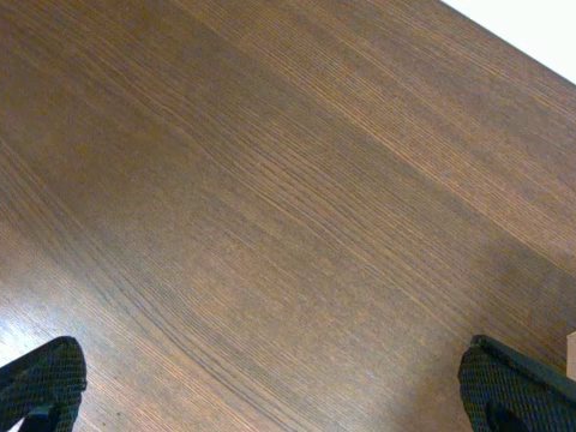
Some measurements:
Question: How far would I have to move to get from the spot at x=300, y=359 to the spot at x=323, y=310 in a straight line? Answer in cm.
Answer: 5.0

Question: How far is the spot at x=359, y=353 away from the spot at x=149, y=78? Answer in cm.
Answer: 33.4

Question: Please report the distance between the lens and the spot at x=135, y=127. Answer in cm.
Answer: 38.3

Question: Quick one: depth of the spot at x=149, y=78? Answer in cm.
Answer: 38.7

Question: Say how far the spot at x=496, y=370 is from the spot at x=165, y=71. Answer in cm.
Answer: 39.0

